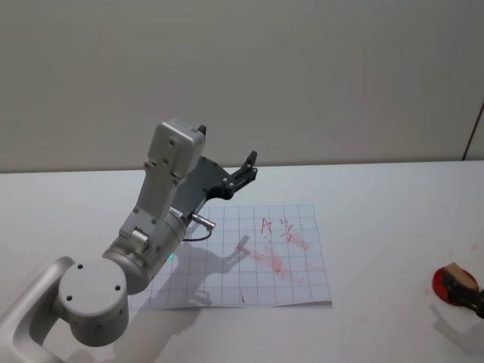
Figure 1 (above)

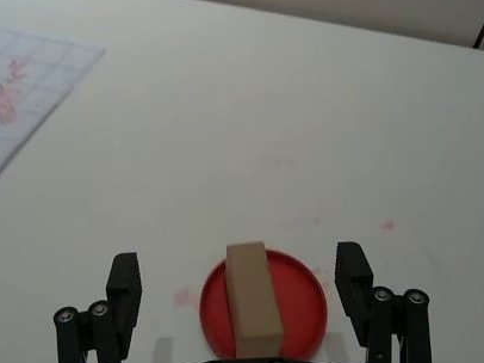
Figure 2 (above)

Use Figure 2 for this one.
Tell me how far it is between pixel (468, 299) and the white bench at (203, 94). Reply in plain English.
My estimate is 222 mm.
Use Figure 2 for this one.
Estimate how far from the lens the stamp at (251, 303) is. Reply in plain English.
I'd say 211 mm.
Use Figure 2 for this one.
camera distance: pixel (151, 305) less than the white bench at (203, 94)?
yes
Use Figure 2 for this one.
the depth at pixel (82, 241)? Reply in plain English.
Approximately 271 mm.
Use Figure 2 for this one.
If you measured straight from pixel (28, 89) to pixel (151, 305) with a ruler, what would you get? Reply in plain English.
200 mm
